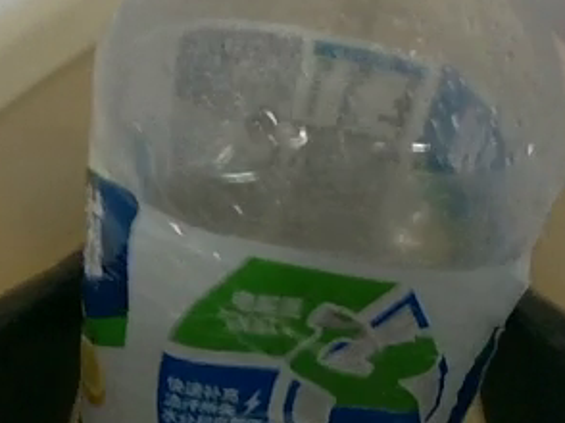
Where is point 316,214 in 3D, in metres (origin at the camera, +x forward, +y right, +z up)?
(0.116, 0.005, 0.000)

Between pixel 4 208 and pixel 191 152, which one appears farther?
pixel 4 208

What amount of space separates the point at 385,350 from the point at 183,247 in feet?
0.110

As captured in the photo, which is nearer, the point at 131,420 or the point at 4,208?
the point at 131,420

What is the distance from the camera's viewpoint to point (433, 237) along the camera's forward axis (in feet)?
0.382

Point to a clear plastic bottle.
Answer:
[310,304]

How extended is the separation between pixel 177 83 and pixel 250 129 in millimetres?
14

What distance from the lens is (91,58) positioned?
0.184 meters

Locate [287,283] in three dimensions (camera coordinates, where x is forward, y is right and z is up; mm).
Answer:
(106, 1, -10)

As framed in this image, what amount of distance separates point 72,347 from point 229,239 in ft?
0.160

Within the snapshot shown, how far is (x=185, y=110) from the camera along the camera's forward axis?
119 millimetres

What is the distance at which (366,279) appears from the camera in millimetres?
106

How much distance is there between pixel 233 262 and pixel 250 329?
0.011m

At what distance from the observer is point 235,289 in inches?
4.21

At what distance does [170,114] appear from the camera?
0.389ft

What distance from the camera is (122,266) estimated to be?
0.109 meters

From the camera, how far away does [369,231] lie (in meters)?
0.116

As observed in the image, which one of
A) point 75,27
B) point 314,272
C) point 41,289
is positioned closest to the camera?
point 314,272
